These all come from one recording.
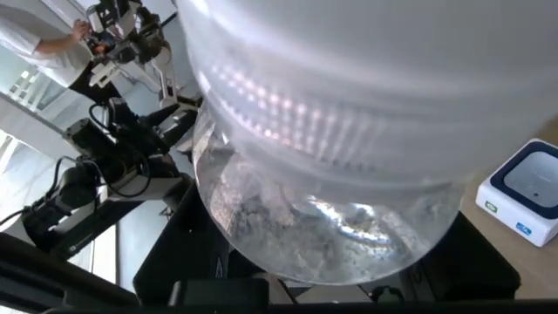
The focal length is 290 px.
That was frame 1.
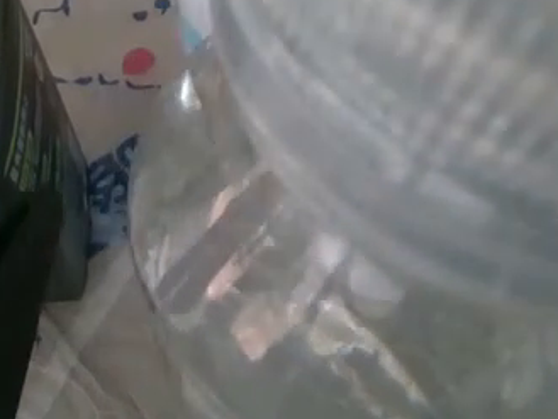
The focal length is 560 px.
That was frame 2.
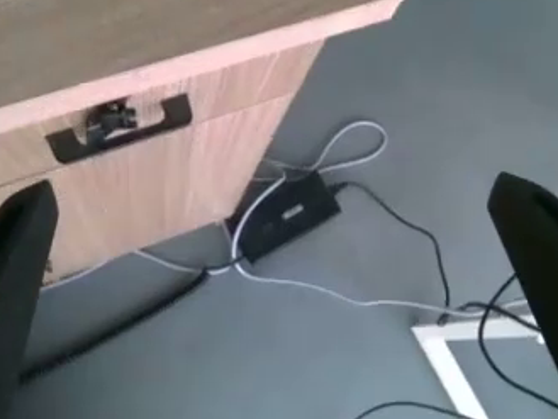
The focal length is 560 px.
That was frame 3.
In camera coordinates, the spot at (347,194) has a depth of 111.9 cm.
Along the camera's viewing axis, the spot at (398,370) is 107.8 cm out.
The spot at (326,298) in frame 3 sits 106.4 cm from the camera.
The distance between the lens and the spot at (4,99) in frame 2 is 11.7 cm.
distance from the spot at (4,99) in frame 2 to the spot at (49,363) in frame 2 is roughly 10.1 cm
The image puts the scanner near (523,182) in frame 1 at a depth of 39.9 cm.
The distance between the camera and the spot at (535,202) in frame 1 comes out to 38.0 cm.
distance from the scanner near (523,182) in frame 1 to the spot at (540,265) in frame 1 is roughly 11.2 cm
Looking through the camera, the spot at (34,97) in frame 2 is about 13.5 cm away.
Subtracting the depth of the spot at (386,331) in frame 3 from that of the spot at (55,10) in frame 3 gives -76.1 cm.
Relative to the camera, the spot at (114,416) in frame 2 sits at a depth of 17.4 cm.
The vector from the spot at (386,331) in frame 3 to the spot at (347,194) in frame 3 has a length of 27.9 cm.
